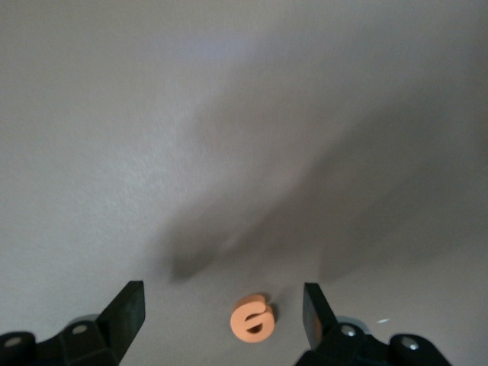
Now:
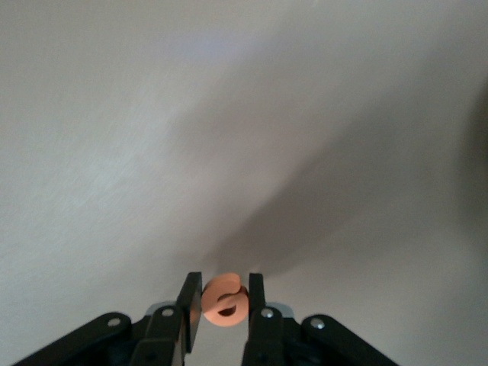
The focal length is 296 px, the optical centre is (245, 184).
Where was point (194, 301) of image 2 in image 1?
on the gripper
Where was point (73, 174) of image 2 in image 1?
[104, 172]
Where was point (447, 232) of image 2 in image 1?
out of view
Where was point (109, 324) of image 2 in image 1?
on the gripper
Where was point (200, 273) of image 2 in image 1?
on the gripper
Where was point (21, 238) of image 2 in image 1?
[59, 241]
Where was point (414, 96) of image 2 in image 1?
[472, 50]
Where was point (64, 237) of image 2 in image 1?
[100, 238]
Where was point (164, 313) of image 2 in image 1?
on the gripper
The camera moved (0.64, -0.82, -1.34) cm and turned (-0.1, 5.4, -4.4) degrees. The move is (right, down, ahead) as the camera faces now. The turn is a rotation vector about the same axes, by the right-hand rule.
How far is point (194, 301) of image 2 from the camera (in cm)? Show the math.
Same point in image 1: it moves with the camera, so can't triangulate
Depth ~ 13.9 cm
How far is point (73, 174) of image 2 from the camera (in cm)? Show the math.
Same point in image 1: (104, 172)
Lens distortion: small
Without the rotation = (104, 172) rotated by (0.1, -5.4, 4.4) degrees = (70, 158)
Parallax in y = 158 - 174 = -16 px
Pixels from centre = 158 - 184 = -26 px
Depth = (focal length * move down - pixels from centre * move ahead) / parallax = (296 * (-0.82) - (-26) * (-1.34)) / (-16) = (-242.72 - 34.84) / (-16) = -277.56 / (-16) = 17.3 cm
